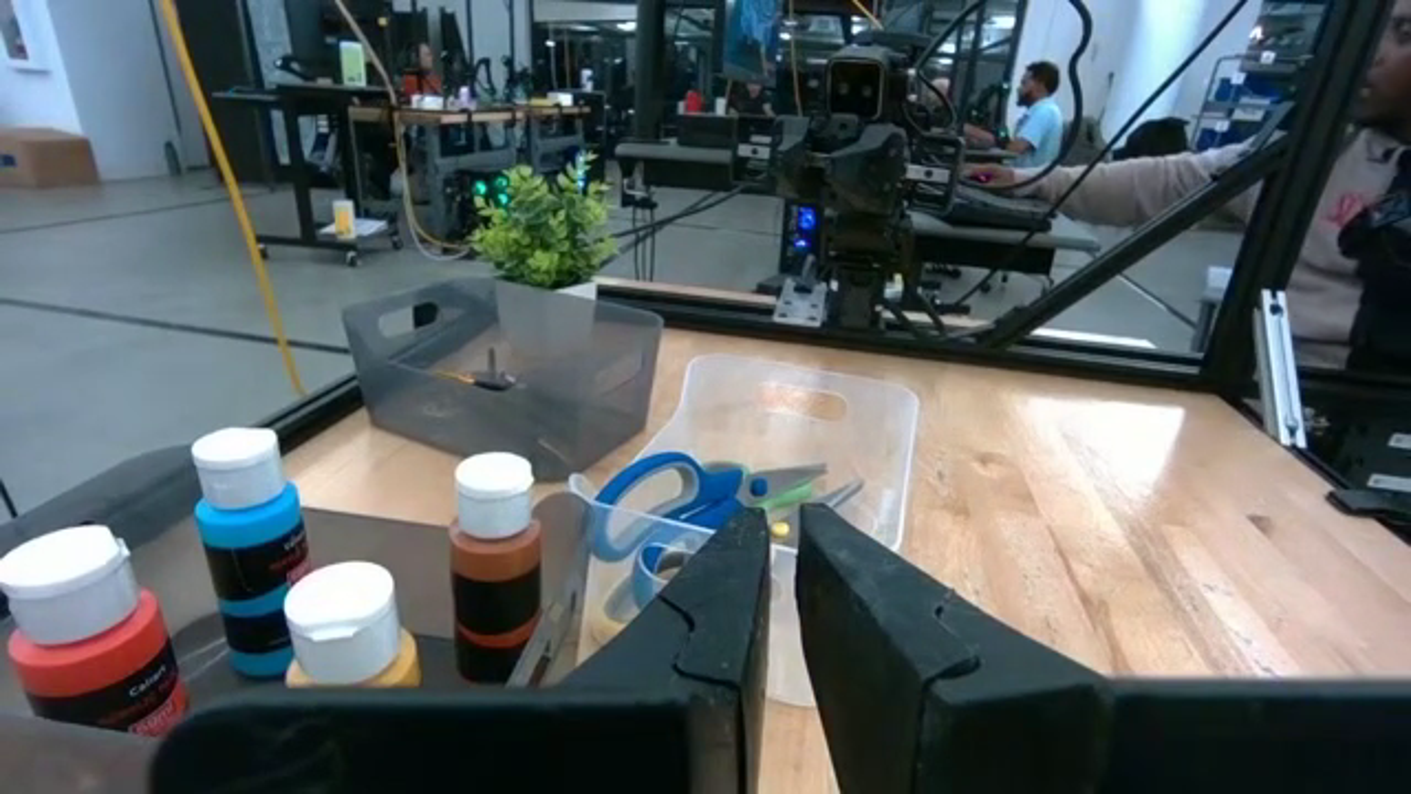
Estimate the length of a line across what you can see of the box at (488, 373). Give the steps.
Actual size ~ 20.6 cm
Opposite edges: (351, 344), (647, 407)
Apparent size = sqrt((647 - 351)**2 + (407 - 344)**2) = 303 px
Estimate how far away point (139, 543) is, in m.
0.285
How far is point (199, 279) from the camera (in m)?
3.668
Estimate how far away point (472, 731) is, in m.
0.035
